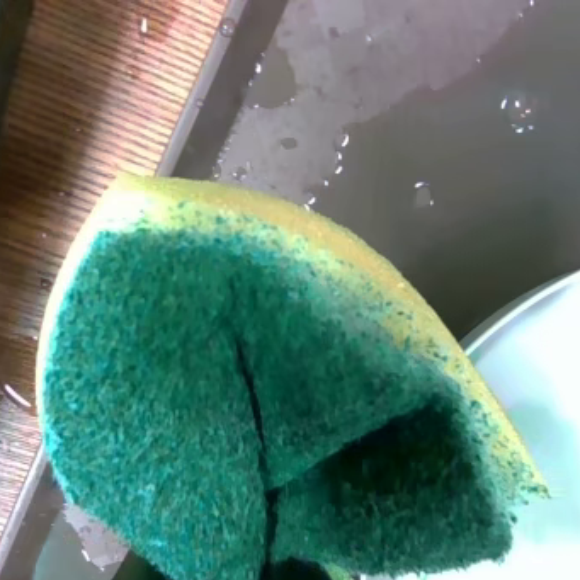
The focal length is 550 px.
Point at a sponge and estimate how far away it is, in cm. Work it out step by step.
Pixel: (278, 424)
Endpoints: (70, 252), (459, 567)
Span in the image = √((459 − 70)² + (567 − 252)²) = 501 px
Actual span ≈ 6.2 cm
Depth = focal length × actual span ÷ span in the image = 550 × 6.2 ÷ 501 = 6.8 cm
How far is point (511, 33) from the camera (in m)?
0.15
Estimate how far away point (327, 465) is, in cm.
7.3
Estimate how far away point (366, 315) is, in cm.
6.6
